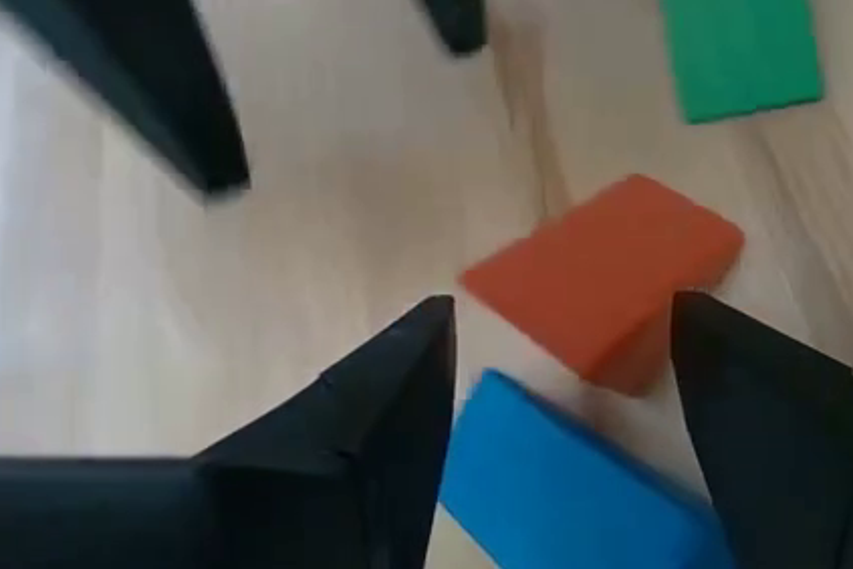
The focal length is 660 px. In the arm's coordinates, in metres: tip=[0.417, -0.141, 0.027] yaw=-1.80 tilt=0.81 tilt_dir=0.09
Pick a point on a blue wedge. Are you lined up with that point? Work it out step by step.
Blue wedge: at (557, 487)
Where the gripper would land if lowered straight down: (571, 342)
Offset right in the image ≈ -0.006 m
Offset up in the image ≈ -0.023 m
Image right, in the arm's axes = (cos(yaw), sin(yaw)) = (cos(-1.80), sin(-1.80)) = (-0.227, -0.974)
Image up, in the arm's axes = (-sin(yaw), cos(yaw)) = (0.974, -0.227)
Move = offset right × image right + offset up × image up = -0.006 × (-0.227, -0.974) + (-0.023) × (0.974, -0.227) = (-0.021, 0.011) m
Goal = tip + move = (0.417, -0.141) + (-0.021, 0.011) = (0.396, -0.130) m
Distance to move = √((-0.021)² + 0.011²) = 0.024 m
Lined up (within 0.02 m)? 0.024 ≥ 0.02, so no
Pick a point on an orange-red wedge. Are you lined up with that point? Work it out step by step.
Orange-red wedge: at (610, 279)
Where the gripper would land if lowered straight down: (571, 342)
Offset right in the image ≈ 0.006 m
Offset up in the image ≈ 0.014 m
Image right, in the arm's axes = (cos(yaw), sin(yaw)) = (cos(-1.80), sin(-1.80)) = (-0.227, -0.974)
Image up, in the arm's axes = (-sin(yaw), cos(yaw)) = (0.974, -0.227)
Move = offset right × image right + offset up × image up = 0.006 × (-0.227, -0.974) + 0.014 × (0.974, -0.227) = (0.012, -0.009) m
Goal = tip + move = (0.417, -0.141) + (0.012, -0.009) = (0.429, -0.150) m
Distance to move = √(0.012² + (-0.009)²) = 0.015 m
Lined up (within 0.02 m)? 0.015 < 0.02, so yes
